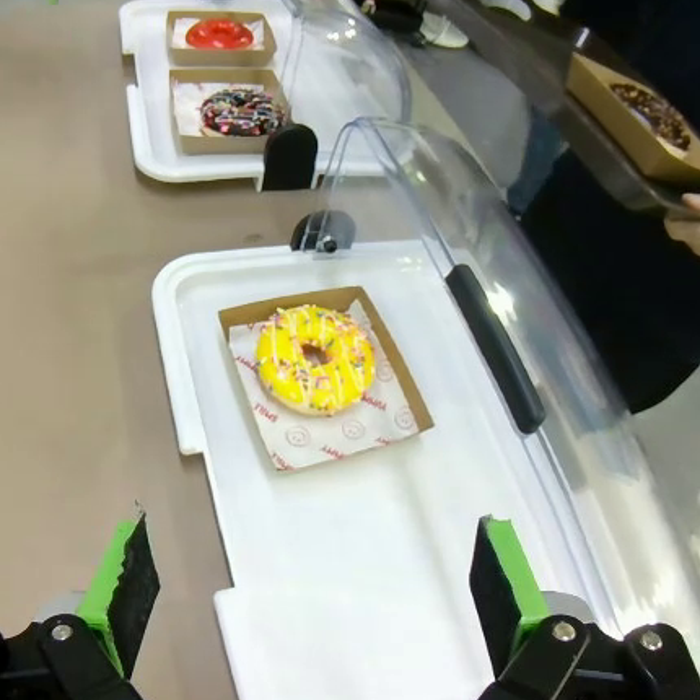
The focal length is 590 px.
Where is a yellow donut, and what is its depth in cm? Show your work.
Location: (319, 389)
Endpoints: (256, 359), (373, 359)
Size in the image = 373 − 256 = 117 px
Physical size ≈ 9.2 cm
Depth = focal length × physical size ÷ size in the image = 590 × 9.2 ÷ 117 = 46.4 cm
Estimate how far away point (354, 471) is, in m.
0.435
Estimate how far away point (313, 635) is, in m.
0.361
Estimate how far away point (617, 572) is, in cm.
24.6
